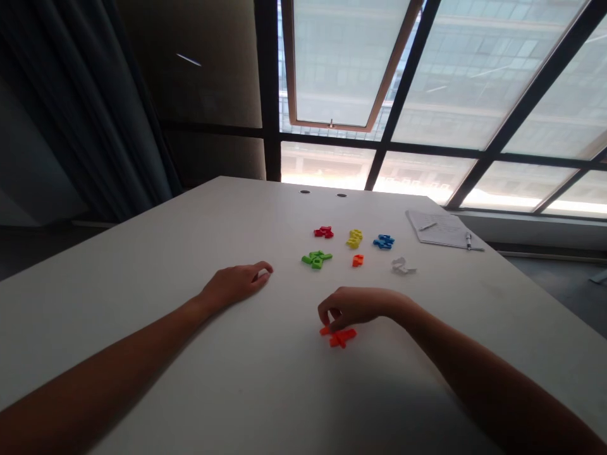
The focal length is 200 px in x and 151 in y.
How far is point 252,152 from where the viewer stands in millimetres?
1574

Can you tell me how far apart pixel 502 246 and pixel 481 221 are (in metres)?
0.54

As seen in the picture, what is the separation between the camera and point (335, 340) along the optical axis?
33.8 centimetres

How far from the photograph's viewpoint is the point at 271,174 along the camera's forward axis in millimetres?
1666

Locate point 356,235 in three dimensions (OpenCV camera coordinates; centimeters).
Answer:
(18.0, 3.4, 64.9)

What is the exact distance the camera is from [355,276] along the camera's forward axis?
19.21 inches

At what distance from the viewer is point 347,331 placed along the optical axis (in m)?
0.35

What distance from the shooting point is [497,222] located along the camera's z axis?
1.43m

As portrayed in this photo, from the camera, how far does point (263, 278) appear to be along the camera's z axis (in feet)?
1.49

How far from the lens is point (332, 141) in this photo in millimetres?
1493

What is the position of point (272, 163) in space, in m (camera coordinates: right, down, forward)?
(-0.239, -0.681, 1.607)

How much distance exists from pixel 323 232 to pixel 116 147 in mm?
1625

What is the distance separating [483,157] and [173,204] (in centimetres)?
210.8

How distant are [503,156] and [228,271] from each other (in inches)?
81.37

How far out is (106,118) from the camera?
4.082ft

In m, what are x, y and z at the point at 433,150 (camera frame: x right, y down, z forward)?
(1.009, -0.798, 1.445)

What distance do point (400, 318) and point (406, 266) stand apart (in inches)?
11.59
